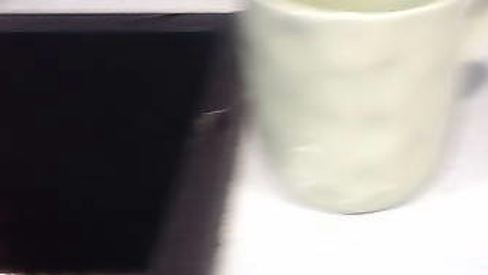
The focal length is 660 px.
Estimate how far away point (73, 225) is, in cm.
47.9
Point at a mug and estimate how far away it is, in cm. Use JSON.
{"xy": [363, 16], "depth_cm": 22.1}
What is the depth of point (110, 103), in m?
0.420
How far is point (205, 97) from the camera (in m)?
0.346
